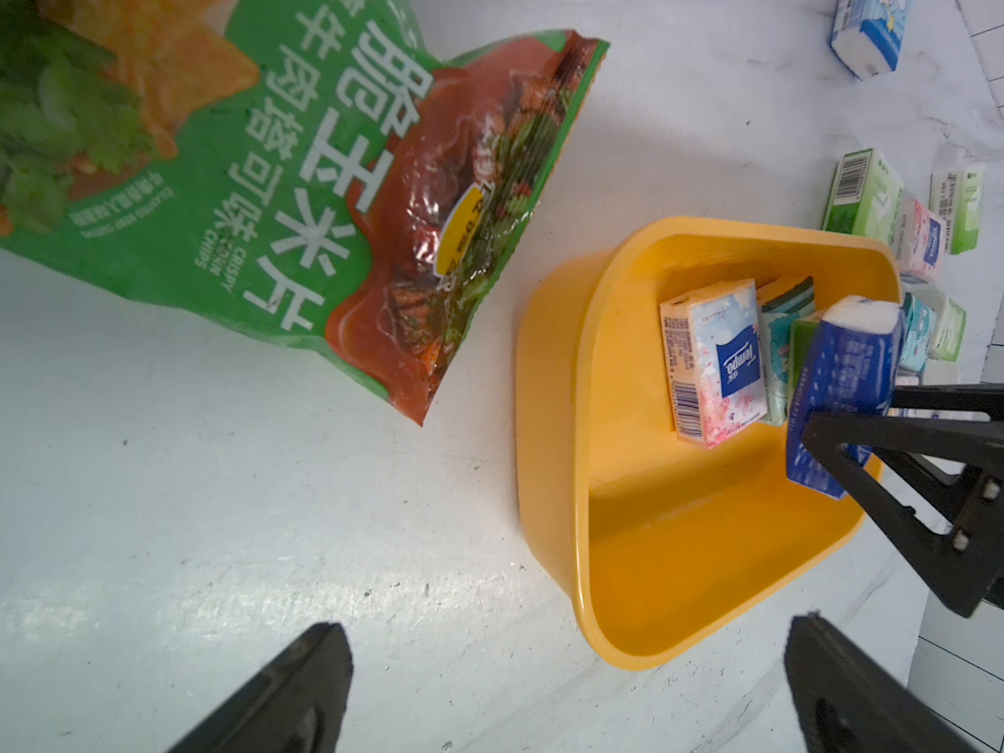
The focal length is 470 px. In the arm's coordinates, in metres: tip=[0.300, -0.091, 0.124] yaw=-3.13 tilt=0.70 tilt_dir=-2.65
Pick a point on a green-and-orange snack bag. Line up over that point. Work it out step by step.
Green-and-orange snack bag: at (226, 173)
Spot straight below the gripper: (388, 476)
Offset right in the image ≈ -0.044 m
Offset up in the image ≈ 0.091 m
Image right, in the arm's axes = (cos(yaw), sin(yaw)) = (cos(-3.13), sin(-3.13)) = (-1.000, -0.012)
Image up, in the arm's axes = (-sin(yaw), cos(yaw)) = (0.012, -1.000)
Move = offset right × image right + offset up × image up = -0.044 × (-1.000, -0.012) + 0.091 × (0.012, -1.000) = (0.045, -0.090) m
Goal = tip + move = (0.300, -0.091) + (0.045, -0.090) = (0.345, -0.181) m
Distance to move = √(0.045² + (-0.090)²) = 0.101 m
Already lined up (within 0.02 m)? 0.101 ≥ 0.02, so no
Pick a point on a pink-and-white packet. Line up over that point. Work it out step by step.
Pink-and-white packet: at (716, 361)
Spot straight below the gripper: (388, 476)
Offset right in the image ≈ 0.153 m
Offset up in the image ≈ 0.032 m
Image right, in the arm's axes = (cos(yaw), sin(yaw)) = (cos(-3.13), sin(-3.13)) = (-1.000, -0.012)
Image up, in the arm's axes = (-sin(yaw), cos(yaw)) = (0.012, -1.000)
Move = offset right × image right + offset up × image up = 0.153 × (-1.000, -0.012) + 0.032 × (0.012, -1.000) = (-0.153, -0.034) m
Goal = tip + move = (0.300, -0.091) + (-0.153, -0.034) = (0.147, -0.125) m
Distance to move = √((-0.153)² + (-0.034)²) = 0.157 m
Already lined up (within 0.02 m)? 0.157 ≥ 0.02, so no
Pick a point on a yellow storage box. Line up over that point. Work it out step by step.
Yellow storage box: at (657, 539)
Spot straight below the gripper: (388, 476)
Offset right in the image ≈ 0.139 m
Offset up in the image ≈ -0.062 m
Image right, in the arm's axes = (cos(yaw), sin(yaw)) = (cos(-3.13), sin(-3.13)) = (-1.000, -0.012)
Image up, in the arm's axes = (-sin(yaw), cos(yaw)) = (0.012, -1.000)
Move = offset right × image right + offset up × image up = 0.139 × (-1.000, -0.012) + (-0.062) × (0.012, -1.000) = (-0.140, 0.060) m
Goal = tip + move = (0.300, -0.091) + (-0.140, 0.060) = (0.160, -0.031) m
Distance to move = √((-0.140)² + 0.060²) = 0.152 m
Already lined up (within 0.02 m)? 0.152 ≥ 0.02, so no
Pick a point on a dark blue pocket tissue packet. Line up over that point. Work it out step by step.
Dark blue pocket tissue packet: at (846, 366)
Spot straight below the gripper: (388, 476)
Offset right in the image ≈ 0.160 m
Offset up in the image ≈ 0.036 m
Image right, in the arm's axes = (cos(yaw), sin(yaw)) = (cos(-3.13), sin(-3.13)) = (-1.000, -0.012)
Image up, in the arm's axes = (-sin(yaw), cos(yaw)) = (0.012, -1.000)
Move = offset right × image right + offset up × image up = 0.160 × (-1.000, -0.012) + 0.036 × (0.012, -1.000) = (-0.160, -0.038) m
Goal = tip + move = (0.300, -0.091) + (-0.160, -0.038) = (0.140, -0.129) m
Distance to move = √((-0.160)² + (-0.038)²) = 0.164 m
Already lined up (within 0.02 m)? 0.164 ≥ 0.02, so no
